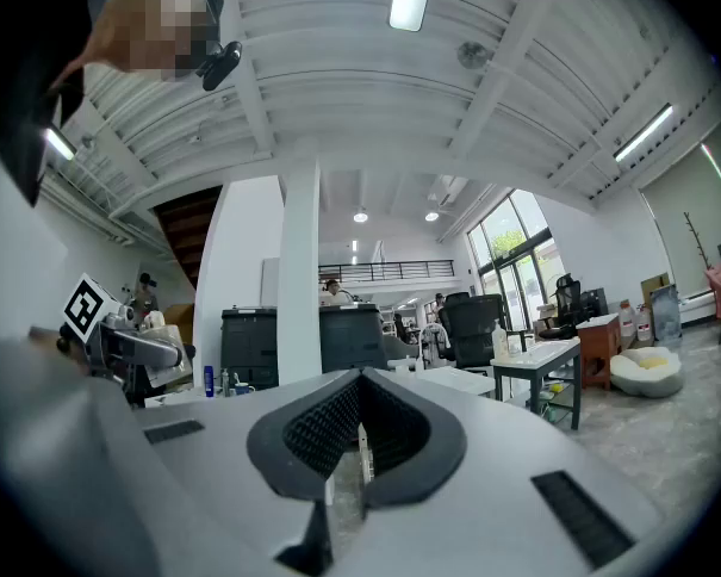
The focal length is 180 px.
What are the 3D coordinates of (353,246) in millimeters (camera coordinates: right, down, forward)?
(-310, -1819, 7592)

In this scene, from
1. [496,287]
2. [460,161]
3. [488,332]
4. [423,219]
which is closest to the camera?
[488,332]

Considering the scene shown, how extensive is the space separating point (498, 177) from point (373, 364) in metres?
2.484

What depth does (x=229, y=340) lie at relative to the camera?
117.6 centimetres

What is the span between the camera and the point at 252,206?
80.50 inches

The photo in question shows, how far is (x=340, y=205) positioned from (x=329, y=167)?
565.6 cm

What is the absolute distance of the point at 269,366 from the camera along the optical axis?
117.0cm

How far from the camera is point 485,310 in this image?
1.299 m

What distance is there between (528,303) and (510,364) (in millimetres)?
5412

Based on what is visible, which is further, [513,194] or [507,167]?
[513,194]

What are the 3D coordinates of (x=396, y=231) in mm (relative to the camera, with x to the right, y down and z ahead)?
(1541, -2448, 7474)

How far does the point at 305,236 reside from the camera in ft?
3.707

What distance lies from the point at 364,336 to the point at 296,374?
0.555 m

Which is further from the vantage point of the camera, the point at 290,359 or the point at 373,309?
the point at 373,309

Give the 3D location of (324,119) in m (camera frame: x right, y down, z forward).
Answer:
(-0.327, -1.504, 1.236)

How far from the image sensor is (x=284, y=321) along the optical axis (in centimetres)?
97.8

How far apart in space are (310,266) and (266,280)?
1667 mm

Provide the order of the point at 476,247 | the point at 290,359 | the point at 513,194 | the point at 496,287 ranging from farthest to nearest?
1. the point at 476,247
2. the point at 496,287
3. the point at 513,194
4. the point at 290,359

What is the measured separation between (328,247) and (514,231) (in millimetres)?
6911

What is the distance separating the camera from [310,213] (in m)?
1.180

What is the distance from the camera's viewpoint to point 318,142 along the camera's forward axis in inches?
54.83

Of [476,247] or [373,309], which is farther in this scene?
[476,247]

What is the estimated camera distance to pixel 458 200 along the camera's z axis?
19.693 ft
